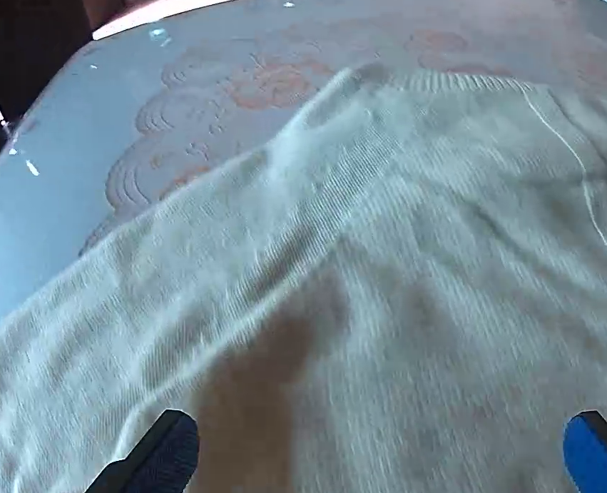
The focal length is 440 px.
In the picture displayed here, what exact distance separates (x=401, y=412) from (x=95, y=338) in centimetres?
16.3

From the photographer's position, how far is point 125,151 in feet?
1.110

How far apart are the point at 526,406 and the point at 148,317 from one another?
18.4 centimetres

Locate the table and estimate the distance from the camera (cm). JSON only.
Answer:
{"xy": [210, 87], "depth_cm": 38.6}

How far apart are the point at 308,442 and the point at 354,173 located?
0.502ft

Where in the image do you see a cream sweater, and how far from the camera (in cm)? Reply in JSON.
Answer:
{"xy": [416, 301], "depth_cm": 19.4}

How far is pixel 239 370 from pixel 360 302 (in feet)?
0.203

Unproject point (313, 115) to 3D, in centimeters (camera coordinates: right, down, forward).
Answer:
(0.5, -9.2, 30.4)

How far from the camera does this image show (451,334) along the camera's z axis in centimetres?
18.0

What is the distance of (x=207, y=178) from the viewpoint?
0.926 feet

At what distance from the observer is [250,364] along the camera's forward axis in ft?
0.607

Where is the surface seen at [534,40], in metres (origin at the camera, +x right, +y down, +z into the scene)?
(0.239, -0.233, 0.400)

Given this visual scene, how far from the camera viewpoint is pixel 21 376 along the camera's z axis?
0.209 m

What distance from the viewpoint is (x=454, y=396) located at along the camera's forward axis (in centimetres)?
16.3

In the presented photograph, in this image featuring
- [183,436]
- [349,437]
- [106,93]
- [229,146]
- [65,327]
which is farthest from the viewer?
[106,93]

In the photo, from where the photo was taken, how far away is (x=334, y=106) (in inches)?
12.05

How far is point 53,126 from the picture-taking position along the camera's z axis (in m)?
0.413

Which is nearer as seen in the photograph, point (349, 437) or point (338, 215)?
point (349, 437)

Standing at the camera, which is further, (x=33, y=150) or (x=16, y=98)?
(x=16, y=98)
